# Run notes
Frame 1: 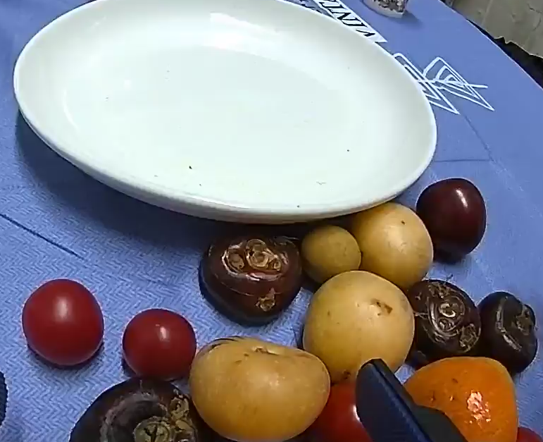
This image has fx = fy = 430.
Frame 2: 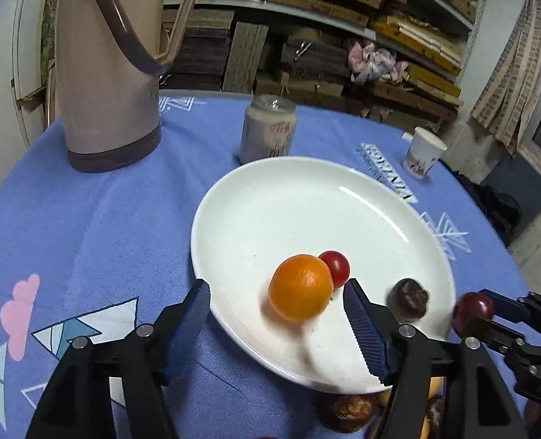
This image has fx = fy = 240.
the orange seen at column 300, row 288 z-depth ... 5.6 inches
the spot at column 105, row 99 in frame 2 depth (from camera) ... 8.1 inches
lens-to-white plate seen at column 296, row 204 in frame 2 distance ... 10.5 inches
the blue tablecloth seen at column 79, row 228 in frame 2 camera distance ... 7.6 inches
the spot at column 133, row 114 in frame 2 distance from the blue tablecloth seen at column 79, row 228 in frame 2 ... 5.9 inches
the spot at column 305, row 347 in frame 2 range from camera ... 6.1 inches
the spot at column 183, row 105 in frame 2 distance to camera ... 16.1 inches
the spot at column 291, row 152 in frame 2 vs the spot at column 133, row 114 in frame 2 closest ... the spot at column 133, row 114 in frame 2
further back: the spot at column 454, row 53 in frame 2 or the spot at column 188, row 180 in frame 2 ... the spot at column 454, row 53 in frame 2
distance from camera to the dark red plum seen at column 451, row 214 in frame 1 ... 8.3 inches
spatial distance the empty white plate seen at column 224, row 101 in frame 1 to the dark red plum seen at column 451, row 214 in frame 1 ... 5.9 inches
